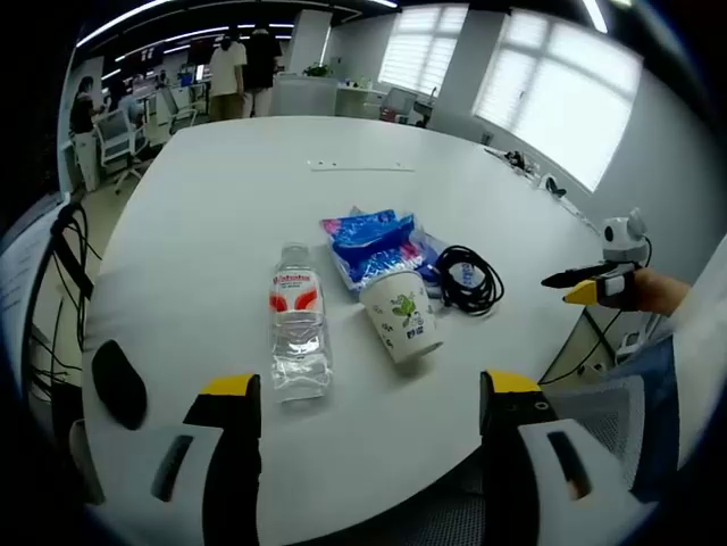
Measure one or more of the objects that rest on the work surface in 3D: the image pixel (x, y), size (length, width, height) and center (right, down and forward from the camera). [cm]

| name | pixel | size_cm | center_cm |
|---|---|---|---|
| clear plastic water bottle | [300, 345] | [15.3, 4.9, 5.6] | [-6.5, 4.2, 22.5] |
| white paper cup | [399, 307] | [8.1, 5.7, 6.2] | [3.3, 5.3, 23.8] |

